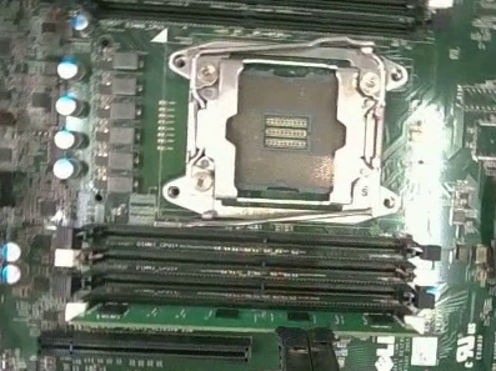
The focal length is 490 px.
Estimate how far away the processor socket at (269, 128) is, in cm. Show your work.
Physical span ≈ 8.3 cm
Edge pixels: (188, 126), (382, 132)
Span in the image = √((382 - 188)² + (132 - 126)²) = 194 px
Depth = focal length × physical span / span in the image = 490 × 8.3 / 194 = 21.0 cm
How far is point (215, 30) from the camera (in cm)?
21.2
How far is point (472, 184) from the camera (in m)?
0.220
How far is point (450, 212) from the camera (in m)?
0.220
